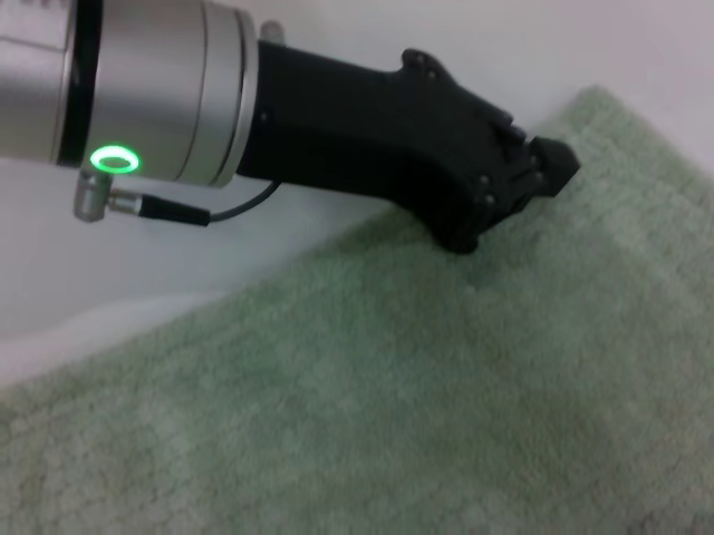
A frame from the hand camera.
The camera sees the cloth seen at (391, 401) at a depth of 9.9 inches.
Pixel (592, 119) sits deeper in the scene than pixel (471, 458), by 3.1 inches.
A straight line from the cloth seen at (391, 401) to pixel (592, 119) would be 6.7 inches long.
The straight-line distance between pixel (621, 197) and pixel (638, 466) is 4.6 inches.
The distance from pixel (277, 171) to pixel (471, 458) is 4.8 inches.
